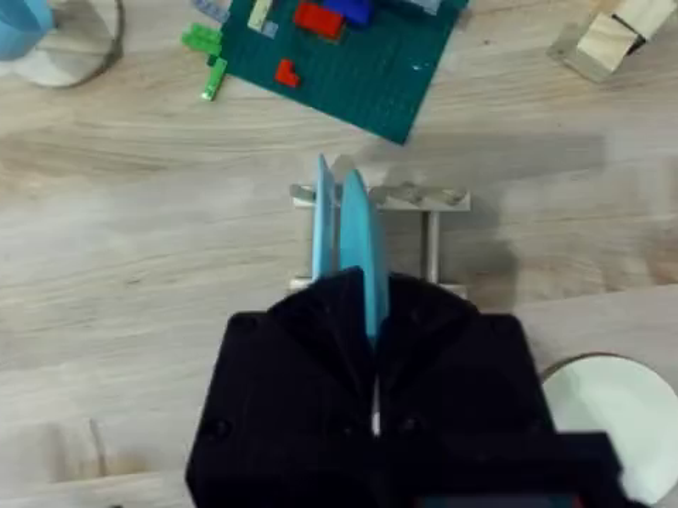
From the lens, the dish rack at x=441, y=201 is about 359 mm away.
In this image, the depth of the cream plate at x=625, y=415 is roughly 358 mm.
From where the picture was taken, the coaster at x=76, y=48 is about 399 mm away.
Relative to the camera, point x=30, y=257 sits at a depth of 415 mm.
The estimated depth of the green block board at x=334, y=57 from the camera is 379 mm.
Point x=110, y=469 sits 411 mm from the camera.
